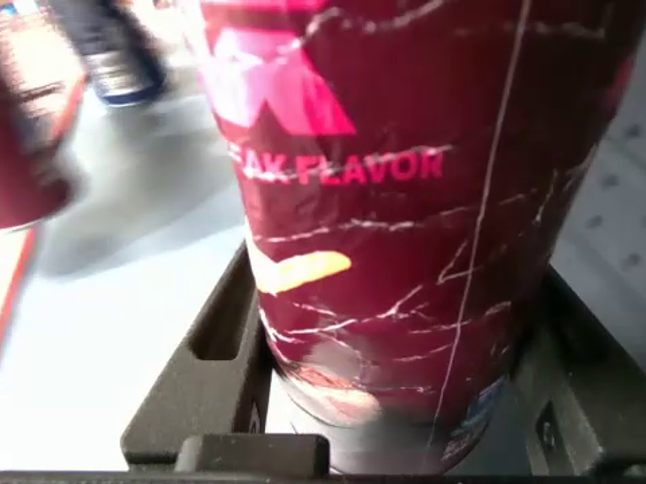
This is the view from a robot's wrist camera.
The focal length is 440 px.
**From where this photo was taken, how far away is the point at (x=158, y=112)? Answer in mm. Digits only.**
390

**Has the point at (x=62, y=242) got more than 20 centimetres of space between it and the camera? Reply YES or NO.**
YES

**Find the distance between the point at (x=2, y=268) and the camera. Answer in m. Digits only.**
0.275

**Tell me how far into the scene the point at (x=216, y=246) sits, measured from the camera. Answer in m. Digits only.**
0.264

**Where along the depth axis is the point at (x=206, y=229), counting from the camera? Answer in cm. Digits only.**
27.5

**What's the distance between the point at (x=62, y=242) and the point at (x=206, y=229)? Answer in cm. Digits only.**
9.3

